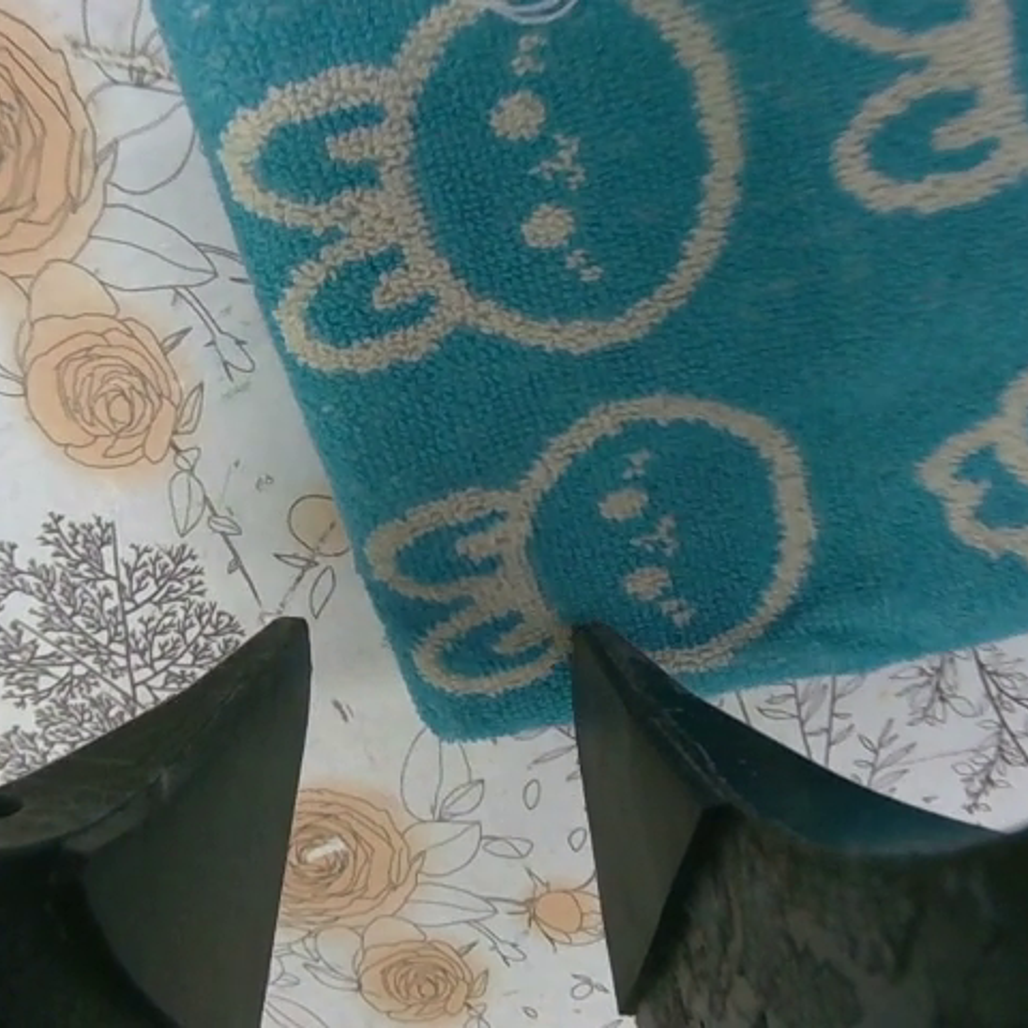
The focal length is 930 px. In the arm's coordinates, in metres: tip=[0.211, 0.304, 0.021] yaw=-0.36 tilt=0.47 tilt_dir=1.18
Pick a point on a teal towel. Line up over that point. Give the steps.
Teal towel: pixel (804, 305)
Where the gripper would land: (437, 631)
Error right in the image: about 0.052 m
Error up in the image: about 0.053 m
Image right, in the arm's axes = (cos(yaw), sin(yaw)) = (cos(-0.36), sin(-0.36)) = (0.936, -0.352)
Image up, in the arm's axes = (-sin(yaw), cos(yaw)) = (0.352, 0.936)
Move = error right * image right + error up * image up = 0.052 * (0.936, -0.352) + 0.053 * (0.352, 0.936) = (0.067, 0.031) m
Target = tip + move = (0.211, 0.304) + (0.067, 0.031) = (0.278, 0.335) m
Distance to move = sqrt(0.067^2 + 0.031^2) = 0.074 m
Lined up to begin with (within 0.02 m)? 0.074 >= 0.02, so no
